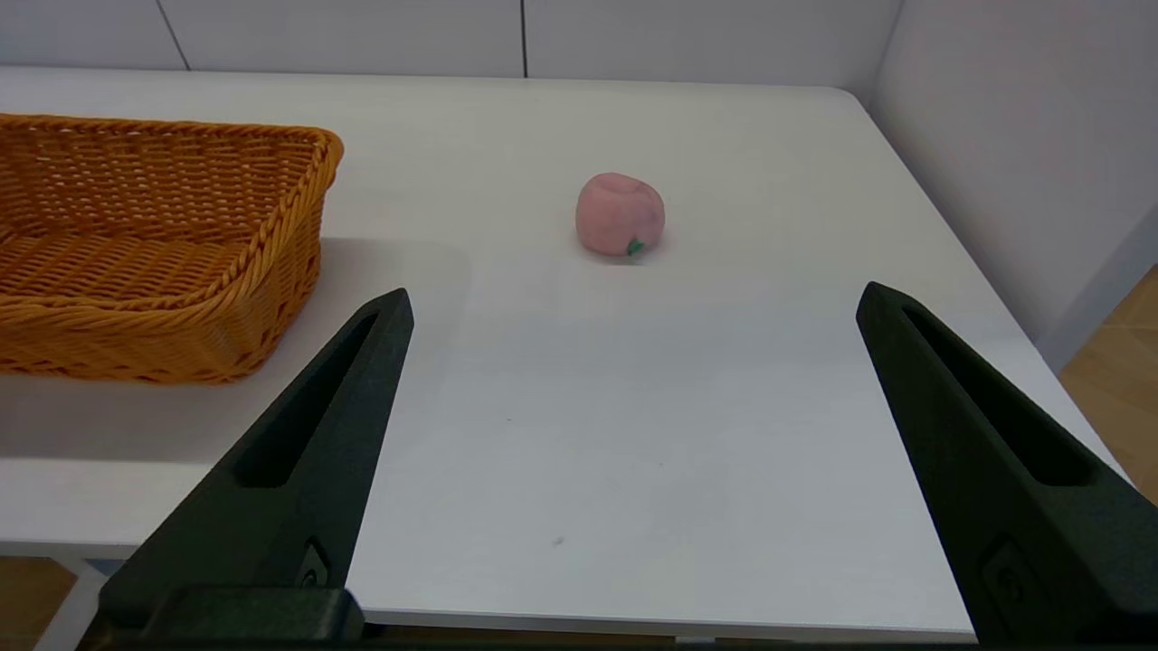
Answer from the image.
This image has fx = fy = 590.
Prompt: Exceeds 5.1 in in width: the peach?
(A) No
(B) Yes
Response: A

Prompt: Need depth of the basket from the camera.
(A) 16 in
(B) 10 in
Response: A

